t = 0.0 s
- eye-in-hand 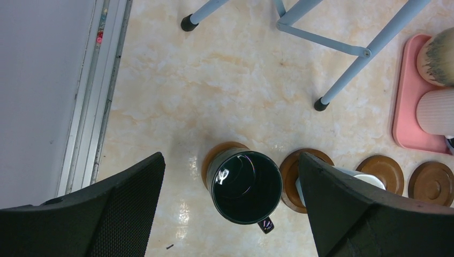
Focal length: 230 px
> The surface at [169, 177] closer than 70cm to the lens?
yes
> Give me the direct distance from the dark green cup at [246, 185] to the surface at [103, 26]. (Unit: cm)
31.2cm
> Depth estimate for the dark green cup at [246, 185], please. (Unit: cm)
35.8cm
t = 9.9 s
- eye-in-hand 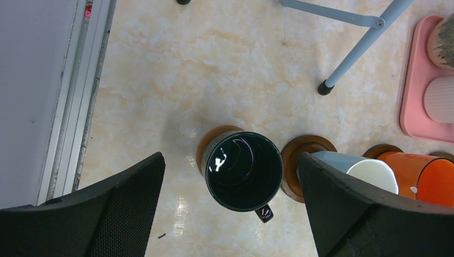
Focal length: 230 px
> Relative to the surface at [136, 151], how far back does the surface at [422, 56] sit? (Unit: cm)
10.2cm
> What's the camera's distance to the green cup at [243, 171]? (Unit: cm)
33.3cm
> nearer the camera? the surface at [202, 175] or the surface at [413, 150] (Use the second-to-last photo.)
the surface at [202, 175]
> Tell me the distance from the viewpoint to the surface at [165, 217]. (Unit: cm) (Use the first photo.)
34.3cm
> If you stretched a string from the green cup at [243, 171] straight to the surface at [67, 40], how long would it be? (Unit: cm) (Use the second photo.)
30.9cm
